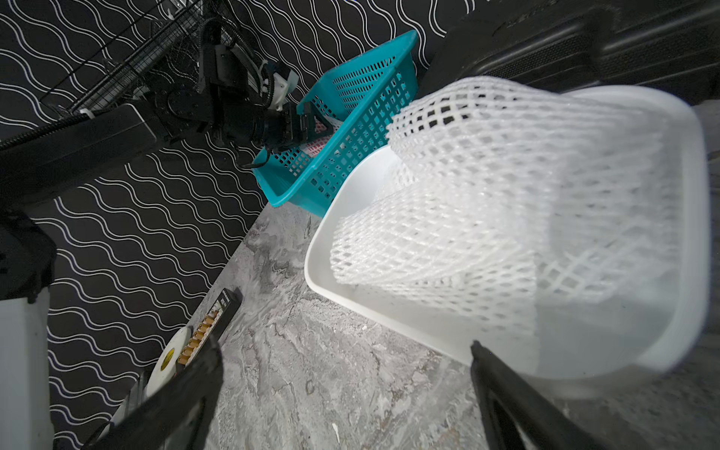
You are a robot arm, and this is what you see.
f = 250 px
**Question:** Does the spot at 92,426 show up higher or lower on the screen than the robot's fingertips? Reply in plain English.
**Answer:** The spot at 92,426 is lower in the picture.

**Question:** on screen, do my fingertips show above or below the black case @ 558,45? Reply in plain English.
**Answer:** In the image, the fingertips are below the black case @ 558,45.

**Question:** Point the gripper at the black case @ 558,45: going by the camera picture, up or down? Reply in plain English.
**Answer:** To point straight at the black case @ 558,45, the robot's hand shifts in its camera picture up.

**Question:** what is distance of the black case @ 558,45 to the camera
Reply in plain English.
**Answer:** In camera coordinates, the black case @ 558,45 has a depth of 20.1 cm.

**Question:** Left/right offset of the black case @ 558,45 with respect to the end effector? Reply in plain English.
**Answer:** The left/right gap between the gripper fingers and the black case @ 558,45 measures 16.6 cm right.

